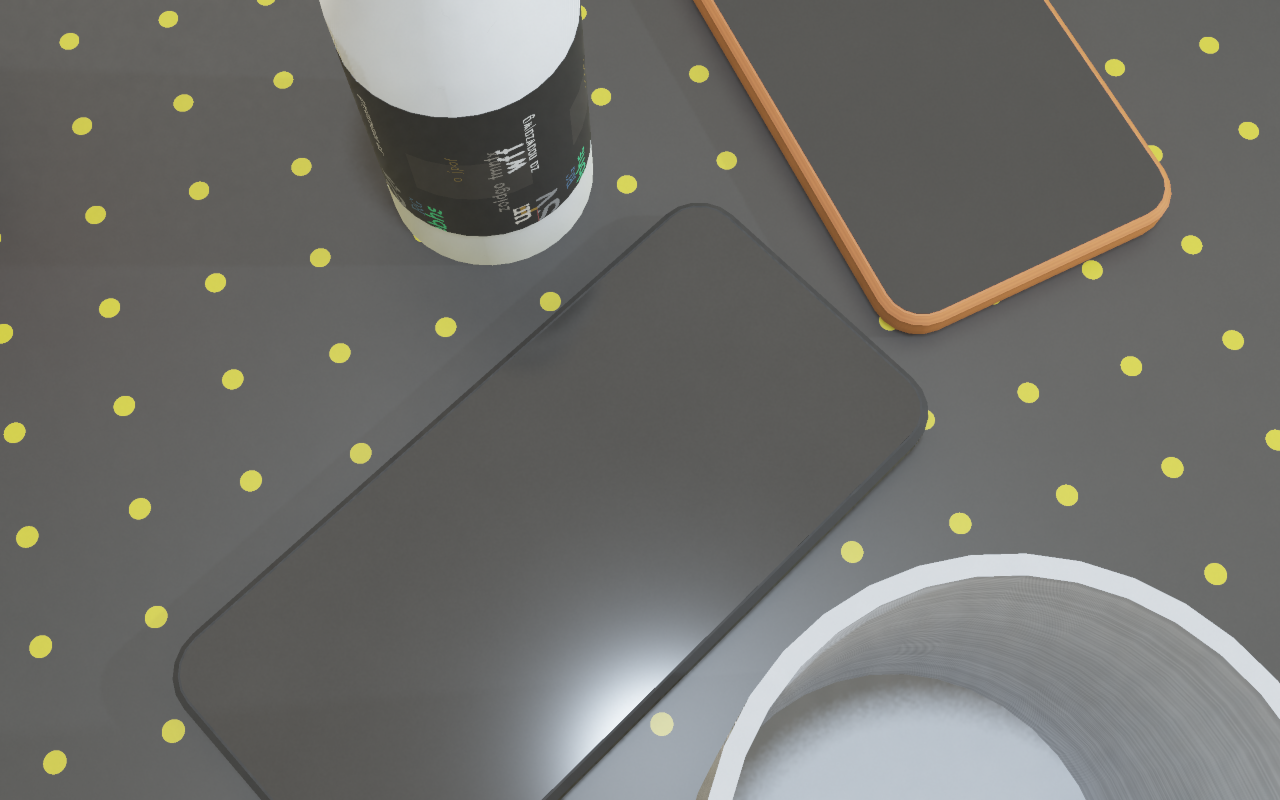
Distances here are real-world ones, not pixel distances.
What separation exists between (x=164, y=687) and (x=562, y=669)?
82 millimetres

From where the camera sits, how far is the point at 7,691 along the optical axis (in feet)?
0.924

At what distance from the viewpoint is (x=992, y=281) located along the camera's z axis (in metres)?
0.301

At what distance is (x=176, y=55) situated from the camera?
330 mm

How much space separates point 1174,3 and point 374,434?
215mm

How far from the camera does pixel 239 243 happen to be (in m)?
0.314

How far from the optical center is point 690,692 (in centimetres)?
28.1

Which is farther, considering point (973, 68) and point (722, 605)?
point (973, 68)

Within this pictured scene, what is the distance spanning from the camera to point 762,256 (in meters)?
0.303

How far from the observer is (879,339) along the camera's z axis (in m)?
0.306

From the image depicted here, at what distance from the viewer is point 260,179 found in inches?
12.58

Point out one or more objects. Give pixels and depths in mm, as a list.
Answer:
- phone (558,535): 283 mm

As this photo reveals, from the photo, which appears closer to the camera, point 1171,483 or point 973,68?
point 1171,483

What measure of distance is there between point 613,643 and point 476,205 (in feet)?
0.305

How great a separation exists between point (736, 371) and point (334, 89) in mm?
119

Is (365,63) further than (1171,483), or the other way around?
(1171,483)

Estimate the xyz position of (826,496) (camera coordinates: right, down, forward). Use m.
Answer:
(0.038, 0.020, 0.286)

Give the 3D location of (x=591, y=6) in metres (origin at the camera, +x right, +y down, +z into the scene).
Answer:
(-0.012, -0.095, 0.334)
